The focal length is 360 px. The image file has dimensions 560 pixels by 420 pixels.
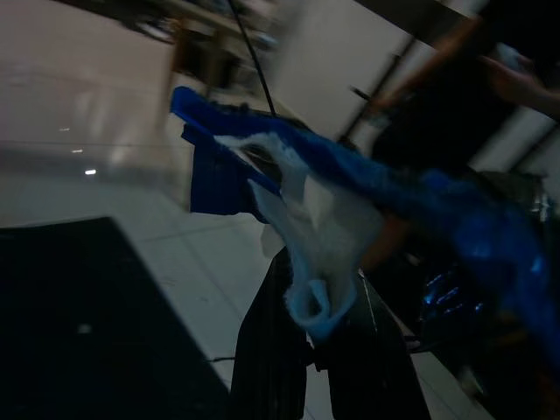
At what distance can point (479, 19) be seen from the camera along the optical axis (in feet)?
3.436

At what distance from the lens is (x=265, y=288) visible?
0.079 metres

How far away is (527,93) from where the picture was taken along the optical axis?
3.203ft

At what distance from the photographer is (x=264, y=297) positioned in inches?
3.02

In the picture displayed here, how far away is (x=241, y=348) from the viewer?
7.1cm

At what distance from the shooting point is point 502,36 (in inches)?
40.17
